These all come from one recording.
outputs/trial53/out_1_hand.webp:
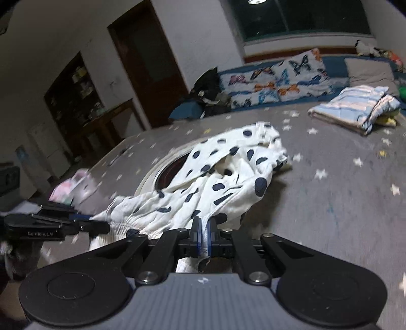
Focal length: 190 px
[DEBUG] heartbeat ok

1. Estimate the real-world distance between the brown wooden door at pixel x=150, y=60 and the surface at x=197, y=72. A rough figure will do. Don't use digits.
Eighty-four centimetres
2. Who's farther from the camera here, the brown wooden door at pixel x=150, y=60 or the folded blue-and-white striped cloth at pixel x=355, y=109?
The brown wooden door
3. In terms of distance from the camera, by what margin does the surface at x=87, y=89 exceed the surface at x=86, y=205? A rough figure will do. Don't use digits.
Two hundred thirty-five centimetres
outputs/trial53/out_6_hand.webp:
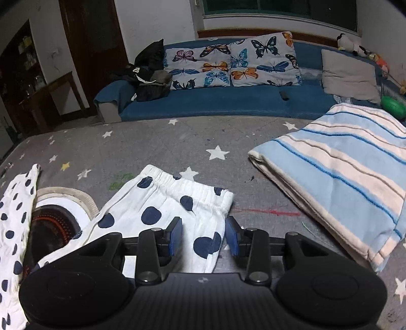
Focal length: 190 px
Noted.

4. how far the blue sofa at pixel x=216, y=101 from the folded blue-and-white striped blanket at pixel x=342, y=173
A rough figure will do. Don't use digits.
One hundred ten centimetres
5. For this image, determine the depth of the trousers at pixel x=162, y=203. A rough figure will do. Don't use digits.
Twenty centimetres
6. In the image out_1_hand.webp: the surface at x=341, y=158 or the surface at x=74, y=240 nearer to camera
The surface at x=341, y=158
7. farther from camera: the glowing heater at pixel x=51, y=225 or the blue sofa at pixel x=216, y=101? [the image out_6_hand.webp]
The blue sofa
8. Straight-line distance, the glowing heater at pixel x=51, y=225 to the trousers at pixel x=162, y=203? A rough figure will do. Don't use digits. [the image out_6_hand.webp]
Eighteen centimetres
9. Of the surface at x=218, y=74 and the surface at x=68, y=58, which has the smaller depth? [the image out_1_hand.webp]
The surface at x=218, y=74
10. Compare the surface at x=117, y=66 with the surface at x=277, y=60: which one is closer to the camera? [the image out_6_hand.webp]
The surface at x=277, y=60
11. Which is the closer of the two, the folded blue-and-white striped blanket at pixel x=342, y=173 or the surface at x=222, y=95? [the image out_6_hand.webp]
The folded blue-and-white striped blanket at pixel x=342, y=173
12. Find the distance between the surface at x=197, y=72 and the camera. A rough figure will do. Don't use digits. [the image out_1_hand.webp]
Two hundred seven centimetres
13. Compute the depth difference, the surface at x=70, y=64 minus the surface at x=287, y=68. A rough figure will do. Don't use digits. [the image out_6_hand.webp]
Forty-six centimetres
